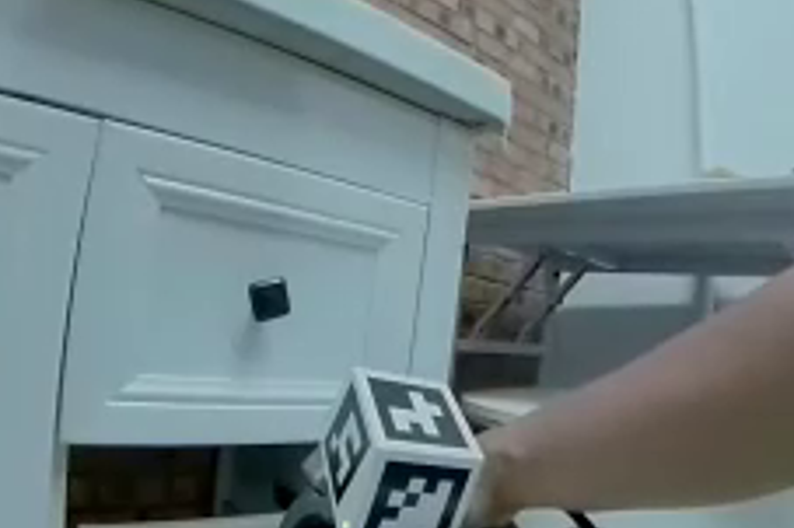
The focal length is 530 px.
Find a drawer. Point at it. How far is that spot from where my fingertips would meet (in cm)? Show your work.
Where the fingertips would meet: at (415, 510), depth ~ 11.0 cm
Drawer: at (173, 358), depth ~ 36.1 cm
Forward = object depth - fingertip depth = 36.1 - 11.0 = 25.1 cm
Right of the fingertips ~ -15.5 cm
Down from the fingertips ~ 1.1 cm
Distance = sqrt(forward**2 + right**2 + down**2) = sqrt(25.1**2 + (-15.5)**2 + 1.1**2) = 29.5 cm
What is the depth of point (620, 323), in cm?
116.5
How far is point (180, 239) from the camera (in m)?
0.362
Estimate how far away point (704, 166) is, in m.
1.095
